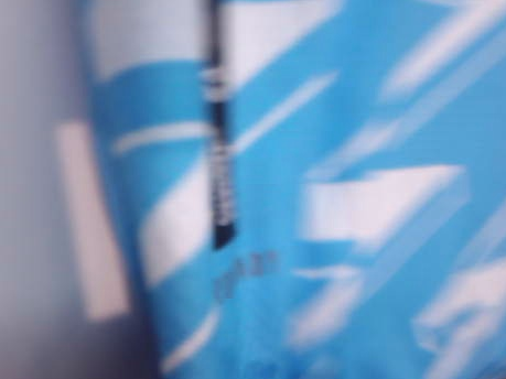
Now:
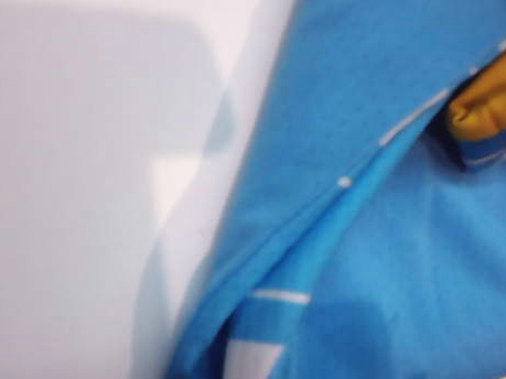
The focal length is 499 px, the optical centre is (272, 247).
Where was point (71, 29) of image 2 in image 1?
out of view
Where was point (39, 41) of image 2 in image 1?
out of view
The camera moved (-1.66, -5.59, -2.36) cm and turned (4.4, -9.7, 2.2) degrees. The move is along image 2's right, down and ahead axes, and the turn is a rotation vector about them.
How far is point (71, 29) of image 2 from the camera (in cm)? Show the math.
In image 1: out of view, so can't triangulate
Depth by eye ≈ 10.2 cm
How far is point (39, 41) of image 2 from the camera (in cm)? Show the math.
In image 1: out of view, so can't triangulate
Depth by eye ≈ 9.9 cm
